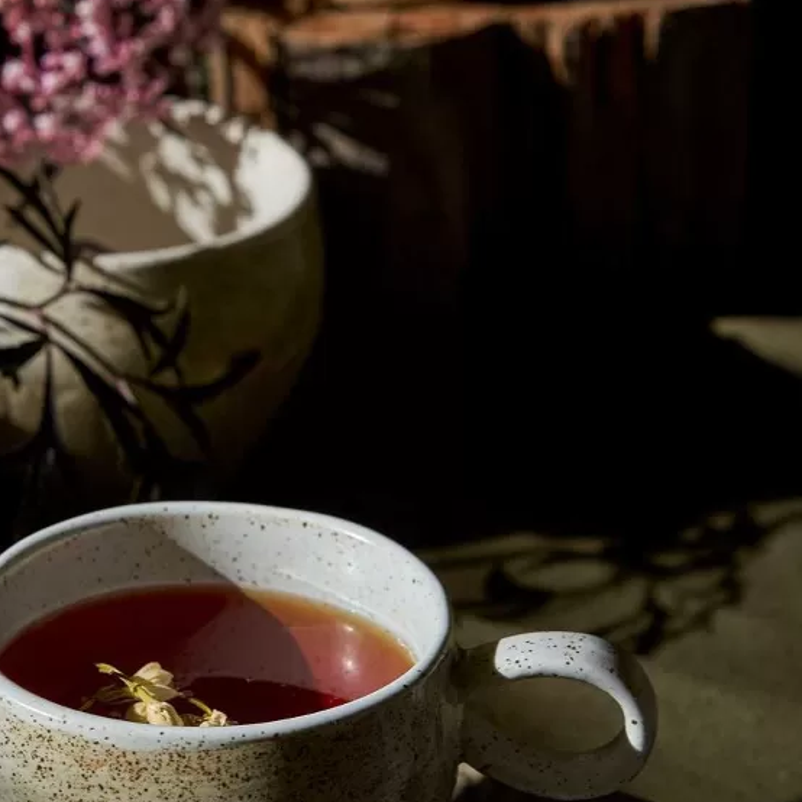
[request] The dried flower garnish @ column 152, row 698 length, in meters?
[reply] around 0.024 m
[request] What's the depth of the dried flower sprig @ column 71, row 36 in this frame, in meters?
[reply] around 0.754 m
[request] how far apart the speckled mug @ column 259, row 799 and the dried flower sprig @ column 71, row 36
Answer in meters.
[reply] around 0.277 m
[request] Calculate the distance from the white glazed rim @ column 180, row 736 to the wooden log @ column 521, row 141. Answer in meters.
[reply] around 0.376 m
